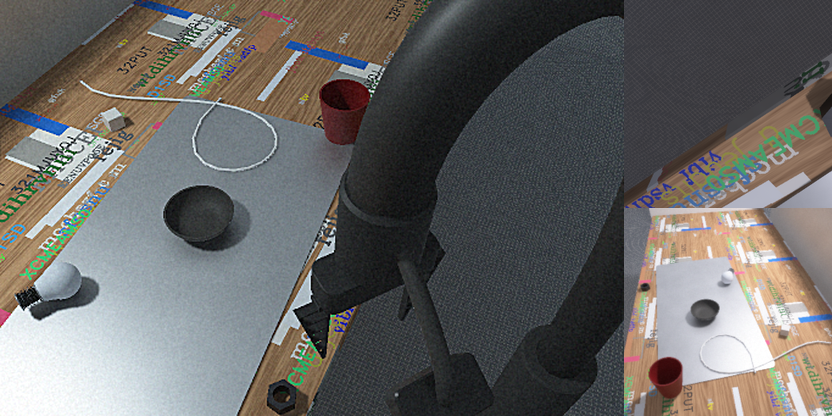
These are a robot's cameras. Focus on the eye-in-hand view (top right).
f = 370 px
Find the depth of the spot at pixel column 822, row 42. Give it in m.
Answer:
1.126
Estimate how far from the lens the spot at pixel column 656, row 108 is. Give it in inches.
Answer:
51.7
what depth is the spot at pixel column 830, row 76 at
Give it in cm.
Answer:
27.1
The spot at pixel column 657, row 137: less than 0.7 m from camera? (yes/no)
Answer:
No.
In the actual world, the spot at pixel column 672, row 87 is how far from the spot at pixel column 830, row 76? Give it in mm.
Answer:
1031
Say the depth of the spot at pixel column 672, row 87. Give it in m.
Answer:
1.267
